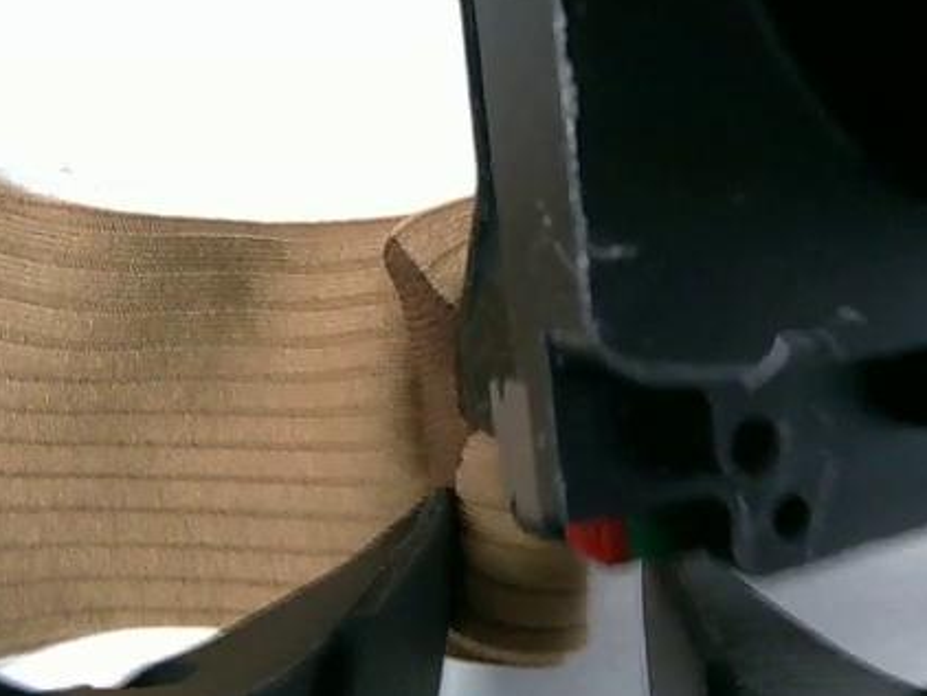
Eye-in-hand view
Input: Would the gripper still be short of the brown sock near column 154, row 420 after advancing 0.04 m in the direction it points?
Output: No.
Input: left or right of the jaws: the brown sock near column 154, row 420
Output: Left, no doubt.
